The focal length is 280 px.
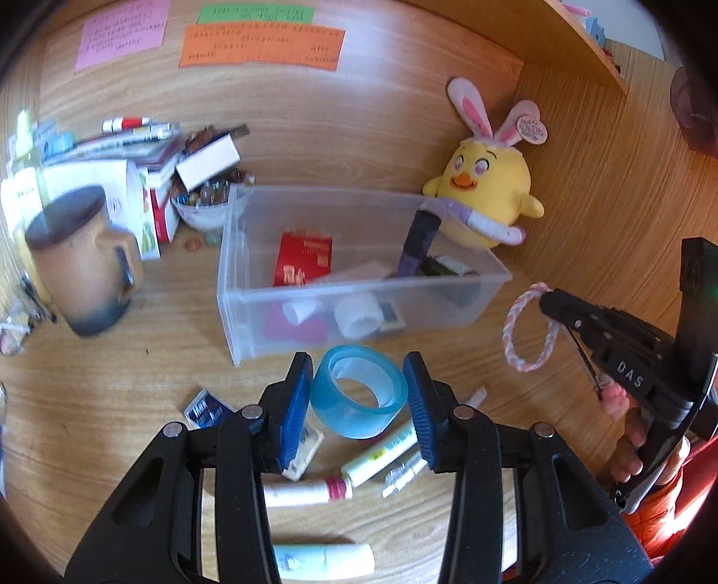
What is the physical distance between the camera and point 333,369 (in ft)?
0.373

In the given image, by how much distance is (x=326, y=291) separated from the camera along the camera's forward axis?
17.6 cm

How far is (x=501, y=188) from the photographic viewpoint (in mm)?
325

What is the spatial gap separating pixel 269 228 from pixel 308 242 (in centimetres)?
5.5

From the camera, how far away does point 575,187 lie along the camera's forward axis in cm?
29.3

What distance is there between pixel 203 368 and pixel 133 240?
4.57 inches

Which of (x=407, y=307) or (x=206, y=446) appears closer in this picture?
(x=206, y=446)

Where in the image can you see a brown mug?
(85, 264)

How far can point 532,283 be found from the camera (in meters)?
0.396

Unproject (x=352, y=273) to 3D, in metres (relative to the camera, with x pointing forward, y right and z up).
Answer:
(0.289, -0.007, 0.017)

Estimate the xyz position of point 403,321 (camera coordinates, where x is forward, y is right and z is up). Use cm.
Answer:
(24.2, 3.9, -2.8)

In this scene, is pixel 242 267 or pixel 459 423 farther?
pixel 242 267

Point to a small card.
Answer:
(204, 407)

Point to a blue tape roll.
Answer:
[359,391]

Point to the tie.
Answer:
(516,333)

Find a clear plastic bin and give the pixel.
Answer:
[251, 269]

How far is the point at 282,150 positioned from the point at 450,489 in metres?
0.431

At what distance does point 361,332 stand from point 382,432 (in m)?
0.086

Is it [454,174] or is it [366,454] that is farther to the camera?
[454,174]

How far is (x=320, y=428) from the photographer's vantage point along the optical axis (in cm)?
17.9

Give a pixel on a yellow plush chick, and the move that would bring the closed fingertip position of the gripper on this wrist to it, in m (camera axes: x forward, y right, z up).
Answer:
(485,188), offset (0.203, 0.175, 0.175)

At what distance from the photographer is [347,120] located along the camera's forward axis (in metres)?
0.342

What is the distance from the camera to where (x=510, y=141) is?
0.334m
